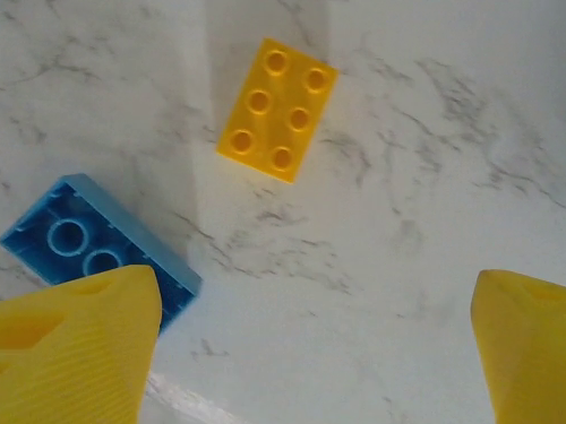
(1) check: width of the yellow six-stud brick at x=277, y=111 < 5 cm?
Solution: Yes.
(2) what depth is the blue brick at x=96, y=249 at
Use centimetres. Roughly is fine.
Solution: 16 cm.
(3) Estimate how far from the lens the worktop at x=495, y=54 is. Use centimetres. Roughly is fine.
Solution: Estimated at 20 cm.
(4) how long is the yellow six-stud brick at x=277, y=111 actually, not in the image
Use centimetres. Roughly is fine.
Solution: That's around 5 cm.
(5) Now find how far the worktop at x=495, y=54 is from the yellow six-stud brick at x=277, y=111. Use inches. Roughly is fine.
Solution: Straight line: 4 in.
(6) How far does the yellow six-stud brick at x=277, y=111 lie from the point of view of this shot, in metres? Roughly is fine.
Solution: I'd say 0.17 m.
